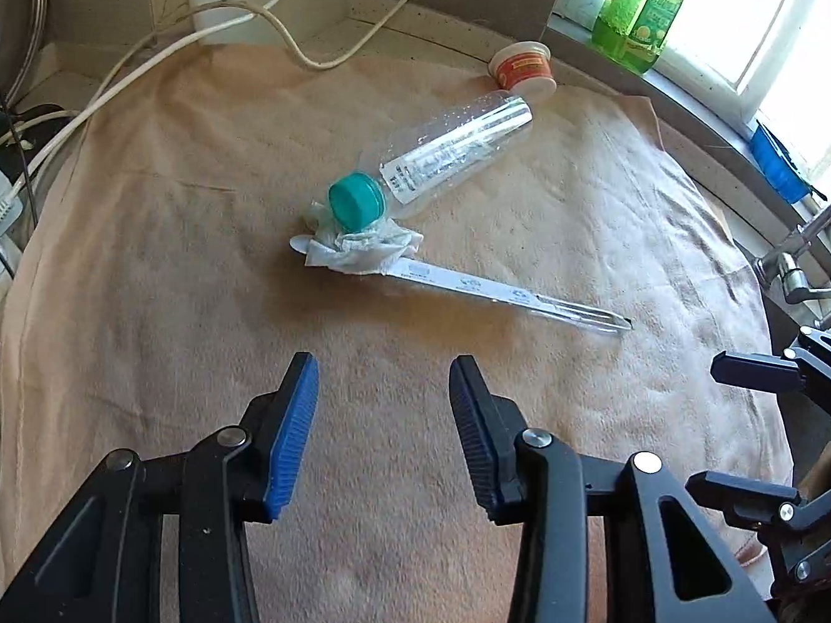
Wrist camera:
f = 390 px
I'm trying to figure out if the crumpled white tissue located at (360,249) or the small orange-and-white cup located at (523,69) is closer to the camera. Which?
The nearer one is the crumpled white tissue.

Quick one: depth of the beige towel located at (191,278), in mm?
About 206 mm.

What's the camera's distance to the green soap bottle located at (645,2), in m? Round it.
0.30 m from the camera.

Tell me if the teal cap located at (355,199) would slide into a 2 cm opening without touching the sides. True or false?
false

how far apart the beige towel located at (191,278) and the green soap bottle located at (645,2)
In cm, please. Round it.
Around 56 cm, point to point.

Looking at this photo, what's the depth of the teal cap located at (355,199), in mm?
Looks like 215 mm.

